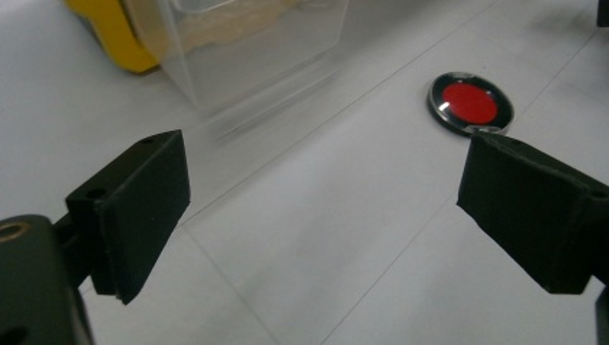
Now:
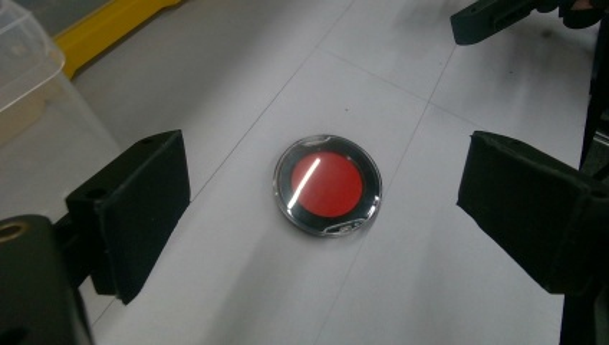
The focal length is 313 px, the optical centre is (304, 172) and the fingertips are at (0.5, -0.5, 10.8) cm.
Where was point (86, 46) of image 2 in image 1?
out of view
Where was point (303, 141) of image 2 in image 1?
[452, 74]
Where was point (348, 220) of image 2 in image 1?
[485, 126]
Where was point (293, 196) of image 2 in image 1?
[444, 103]
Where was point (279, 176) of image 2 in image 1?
[432, 90]
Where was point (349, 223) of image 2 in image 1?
[487, 127]
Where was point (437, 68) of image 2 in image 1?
[564, 57]
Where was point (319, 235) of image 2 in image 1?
[462, 130]
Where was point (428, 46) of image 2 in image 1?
[558, 41]
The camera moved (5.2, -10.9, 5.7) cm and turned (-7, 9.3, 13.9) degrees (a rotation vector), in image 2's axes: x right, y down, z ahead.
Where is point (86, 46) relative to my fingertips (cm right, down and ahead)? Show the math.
In image 1: out of view, so can't triangulate
Depth: about 19.0 cm
Right of the camera: about -13.4 cm
Down from the camera: about -7.8 cm
Offset = (right, down, depth) - fingertips = (-13.4, -7.8, 19.0) - (0.5, -0.5, 10.8) = (-13.9, -7.3, 8.2) cm
Between the fingers? no
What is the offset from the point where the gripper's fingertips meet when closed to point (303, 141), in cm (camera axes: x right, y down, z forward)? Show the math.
In image 1: (452, 74)
Lens distortion: small
Corrected for the turn = (452, 74) rotated by (7, -9.3, -13.9) degrees = (368, 10)
Disparity in y = 10 - 141 = -131 px
Pixels from centre = 10 - 172 = -162 px
Depth = (focal length * move down - pixels from centre * move ahead) / disparity = (313 * (-10.9) - (-162) * 5.7) / (-131) = (-3411.7 - (-923.4)) / (-131) = -2488.3 / (-131) = 19.0 cm
Right of the camera = (x - centre x) * depth / focal length = (303 - 304) * 19.0 / 313 = -0.1 cm
Down from the camera = (y - centre y) * depth / focal length = (141 - 172) * 19.0 / 313 = -1.9 cm
Offset = (right, down, depth) - fingertips = (-0.1, -1.9, 19.0) - (0.5, -0.5, 10.8) = (-0.6, -1.4, 8.2) cm
Between the fingers? no
